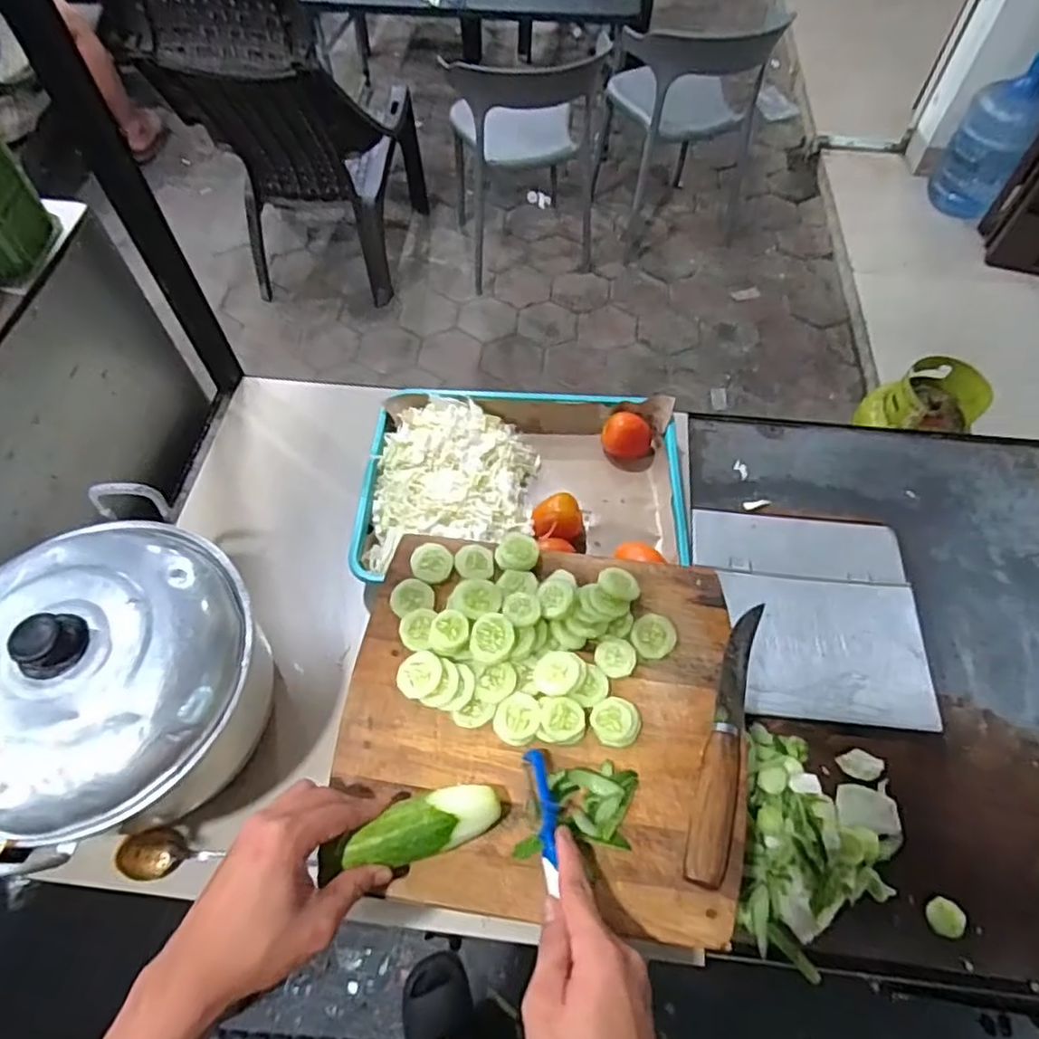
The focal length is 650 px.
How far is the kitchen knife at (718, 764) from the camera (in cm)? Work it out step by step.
Edges: (748, 610), (703, 888)
Actual size parallel to the image plane: about 20.9 cm
Apparent size = sqrt((748 - 703)^2 + (888 - 610)^2) = 282 px
Distance from the camera = focal length * actual size / apparent size = 650 * 20.9 / 282 = 48.2 cm
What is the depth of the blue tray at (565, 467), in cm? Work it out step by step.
Edges: (358, 499), (688, 482)
Actual size parallel to the image plane: about 38.5 cm
Apparent size = sqrt((688 - 358)^2 + (499 - 482)^2) = 330 px
Distance from the camera = focal length * actual size / apparent size = 650 * 38.5 / 330 = 75.8 cm
